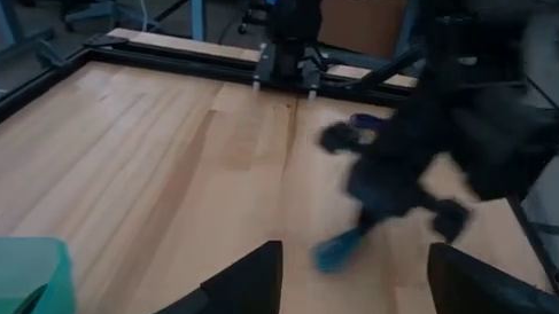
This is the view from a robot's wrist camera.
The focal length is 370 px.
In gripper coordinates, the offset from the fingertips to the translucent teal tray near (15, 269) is 29.7 cm left, 12.1 cm down and 19.7 cm forward.
